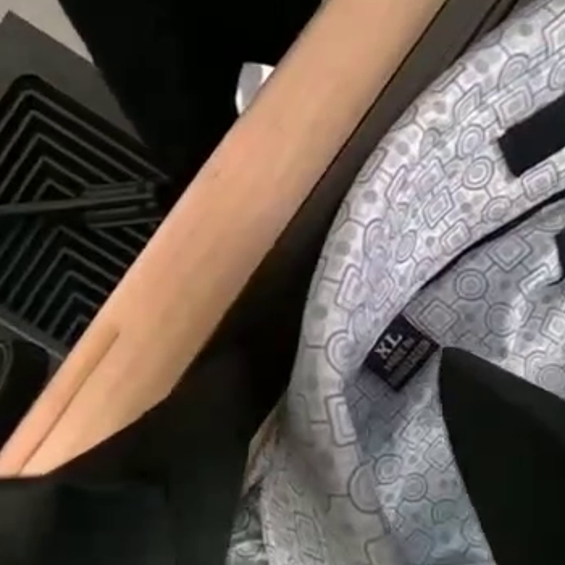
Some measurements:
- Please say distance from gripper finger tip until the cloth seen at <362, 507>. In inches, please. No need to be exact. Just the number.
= 1
